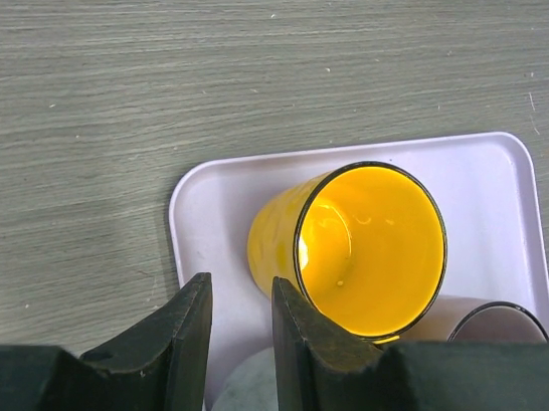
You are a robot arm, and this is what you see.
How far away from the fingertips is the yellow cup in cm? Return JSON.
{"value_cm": 14.1}
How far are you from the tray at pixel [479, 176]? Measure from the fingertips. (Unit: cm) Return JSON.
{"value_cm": 27.2}
